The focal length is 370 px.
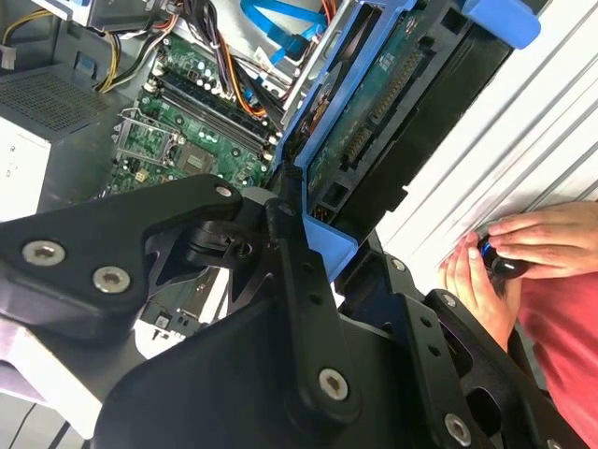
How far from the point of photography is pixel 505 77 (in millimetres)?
397

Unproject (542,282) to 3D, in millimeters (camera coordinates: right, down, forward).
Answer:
(397, 99, 595)

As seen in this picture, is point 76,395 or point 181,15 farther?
point 181,15

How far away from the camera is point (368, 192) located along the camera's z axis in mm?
122

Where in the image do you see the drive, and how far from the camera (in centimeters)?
[374,112], 11.5 centimeters

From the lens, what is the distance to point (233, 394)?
0.064 meters

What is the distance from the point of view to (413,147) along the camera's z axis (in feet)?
0.366

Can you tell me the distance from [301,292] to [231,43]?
0.393 meters

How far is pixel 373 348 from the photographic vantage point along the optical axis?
8.8 cm

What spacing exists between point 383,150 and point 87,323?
0.090 m

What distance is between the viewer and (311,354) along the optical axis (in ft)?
0.226

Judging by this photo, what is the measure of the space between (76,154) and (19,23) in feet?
0.401

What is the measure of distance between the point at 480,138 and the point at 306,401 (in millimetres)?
447

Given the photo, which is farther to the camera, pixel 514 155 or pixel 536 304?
pixel 536 304

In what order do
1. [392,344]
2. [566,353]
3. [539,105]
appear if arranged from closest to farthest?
[392,344] < [539,105] < [566,353]

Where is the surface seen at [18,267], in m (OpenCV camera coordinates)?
(-0.047, 0.008, 0.062)

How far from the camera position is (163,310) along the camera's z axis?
16.33 inches

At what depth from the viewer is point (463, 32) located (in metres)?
0.095
